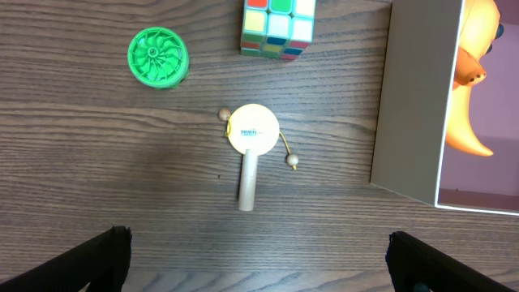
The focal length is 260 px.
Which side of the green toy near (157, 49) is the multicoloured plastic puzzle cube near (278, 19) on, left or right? right
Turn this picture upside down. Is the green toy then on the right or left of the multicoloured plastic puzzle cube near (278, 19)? right
